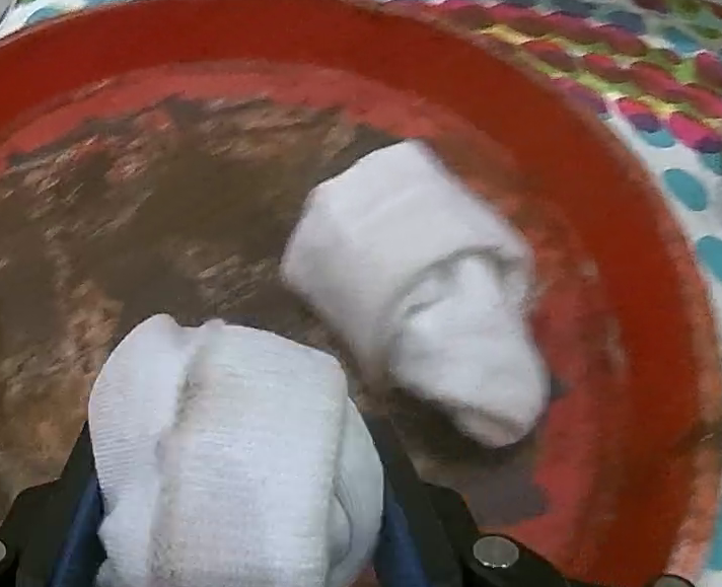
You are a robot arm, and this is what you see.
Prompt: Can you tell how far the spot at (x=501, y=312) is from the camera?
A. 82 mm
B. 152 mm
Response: B.

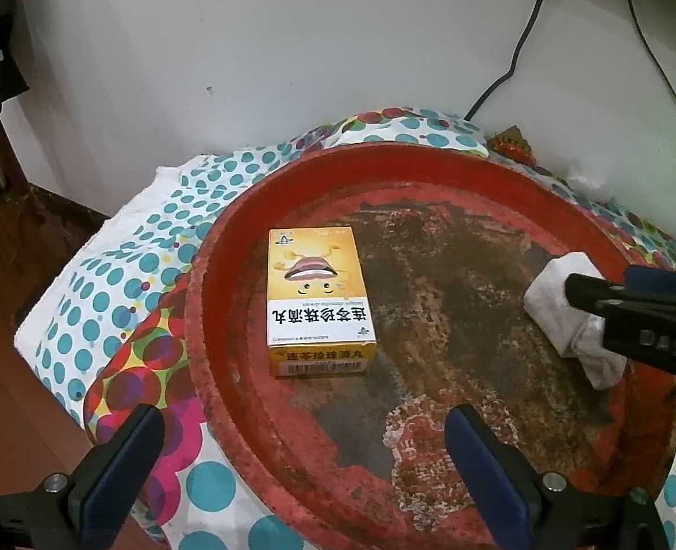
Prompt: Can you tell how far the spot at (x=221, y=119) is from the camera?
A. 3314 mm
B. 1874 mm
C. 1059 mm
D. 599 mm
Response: D.

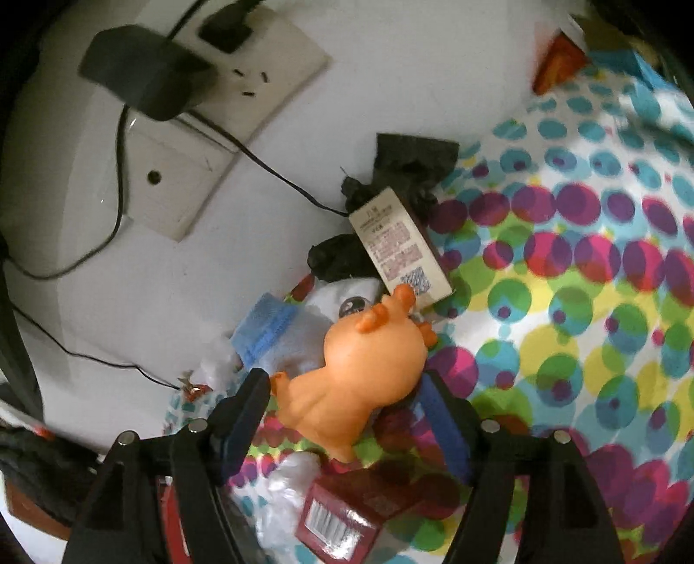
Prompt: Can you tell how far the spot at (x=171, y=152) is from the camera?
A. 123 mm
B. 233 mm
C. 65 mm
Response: A.

